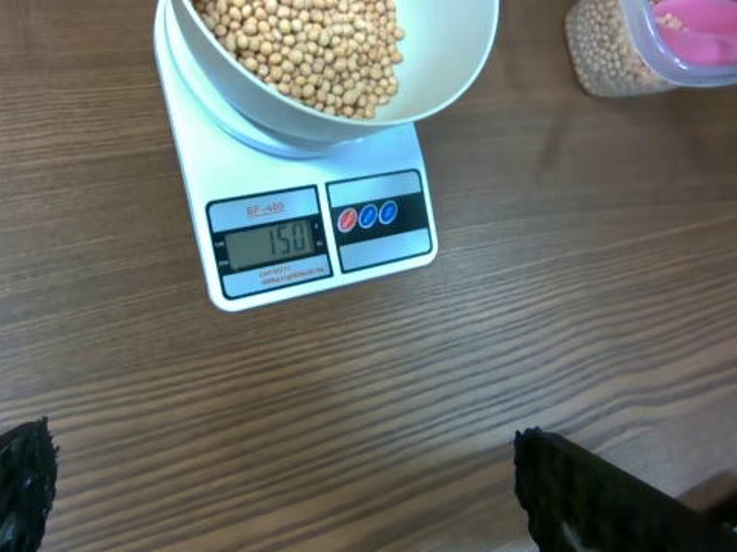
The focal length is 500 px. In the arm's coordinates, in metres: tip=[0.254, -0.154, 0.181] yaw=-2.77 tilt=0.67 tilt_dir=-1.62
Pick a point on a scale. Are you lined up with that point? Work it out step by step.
Scale: pixel (312, 212)
Spot straight below the gripper: (190, 386)
Gap right in the picture ≈ 0.064 m
Gap up in the picture ≈ 0.101 m
Picture right, in the arm's axes = (cos(yaw), sin(yaw)) = (cos(-2.77), sin(-2.77)) = (-0.932, -0.363)
Picture up, in the arm's axes = (-sin(yaw), cos(yaw)) = (0.363, -0.932)
Move = gap right · picture right + gap up · picture up = 0.064 · (-0.932, -0.363) + 0.101 · (0.363, -0.932) = (-0.023, -0.117) m
New position = tip + move = (0.254, -0.154) + (-0.023, -0.117) = (0.231, -0.271) m
Length of the move = √((-0.023)² + (-0.117)²) = 0.119 m
Lined up (within 0.02 m)? 0.119 ≥ 0.02, so no
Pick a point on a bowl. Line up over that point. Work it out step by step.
Bowl: pixel (452, 25)
Spot straight below the gripper: (190, 386)
Gap right in the picture ≈ 0.125 m
Gap up in the picture ≈ 0.196 m
Picture right, in the arm's axes = (cos(yaw), sin(yaw)) = (cos(-2.77), sin(-2.77)) = (-0.932, -0.363)
Picture up, in the arm's axes = (-sin(yaw), cos(yaw)) = (0.363, -0.932)
Move = gap right · picture right + gap up · picture up = 0.125 · (-0.932, -0.363) + 0.196 · (0.363, -0.932) = (-0.045, -0.228) m
New position = tip + move = (0.254, -0.154) + (-0.045, -0.228) = (0.209, -0.382) m
Length of the move = √((-0.045)² + (-0.228)²) = 0.232 m
Already lined up (within 0.02 m)? 0.232 ≥ 0.02, so no
